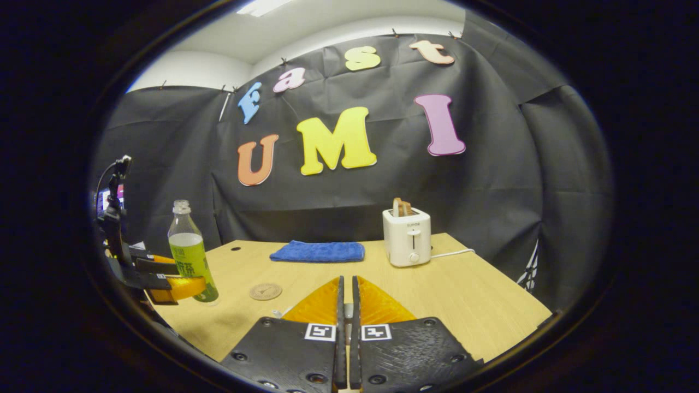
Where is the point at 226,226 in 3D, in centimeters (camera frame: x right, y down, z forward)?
(-82.8, 18.6, 93.3)

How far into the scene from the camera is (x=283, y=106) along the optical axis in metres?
0.802

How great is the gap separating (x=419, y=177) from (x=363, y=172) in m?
0.223

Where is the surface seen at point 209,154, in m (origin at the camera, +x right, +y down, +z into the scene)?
(-1.010, -0.380, 0.893)

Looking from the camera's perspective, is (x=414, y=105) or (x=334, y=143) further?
(x=334, y=143)

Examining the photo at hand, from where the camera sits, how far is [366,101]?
67.1cm

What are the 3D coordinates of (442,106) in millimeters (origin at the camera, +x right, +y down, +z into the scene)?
(364, -430, 526)

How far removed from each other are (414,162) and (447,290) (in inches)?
20.18

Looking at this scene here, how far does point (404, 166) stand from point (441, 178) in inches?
6.14

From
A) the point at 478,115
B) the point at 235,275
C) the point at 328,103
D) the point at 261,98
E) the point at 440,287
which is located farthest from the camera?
the point at 261,98

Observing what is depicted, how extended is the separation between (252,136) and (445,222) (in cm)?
115.6

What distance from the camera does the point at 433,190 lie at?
2.054 feet

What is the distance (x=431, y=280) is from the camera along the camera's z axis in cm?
35.7

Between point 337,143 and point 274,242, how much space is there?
2.137 feet

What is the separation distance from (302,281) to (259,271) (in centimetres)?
18.3

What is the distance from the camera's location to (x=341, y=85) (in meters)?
0.707

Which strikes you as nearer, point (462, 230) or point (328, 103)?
point (462, 230)

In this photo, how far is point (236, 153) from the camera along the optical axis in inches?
35.73

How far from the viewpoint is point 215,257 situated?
564 millimetres

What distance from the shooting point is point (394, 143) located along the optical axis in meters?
0.645

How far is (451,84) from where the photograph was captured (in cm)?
50.4

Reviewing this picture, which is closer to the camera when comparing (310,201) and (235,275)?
(235,275)

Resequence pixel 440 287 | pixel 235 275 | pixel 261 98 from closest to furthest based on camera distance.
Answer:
1. pixel 440 287
2. pixel 235 275
3. pixel 261 98
